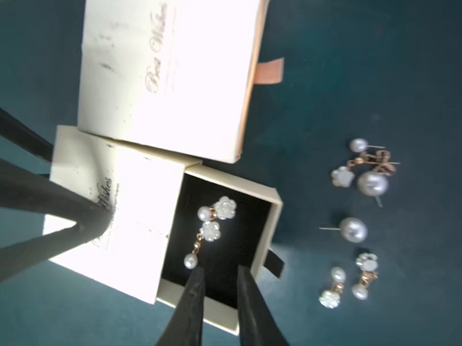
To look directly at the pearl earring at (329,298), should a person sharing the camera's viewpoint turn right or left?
right
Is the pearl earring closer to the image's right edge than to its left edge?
yes
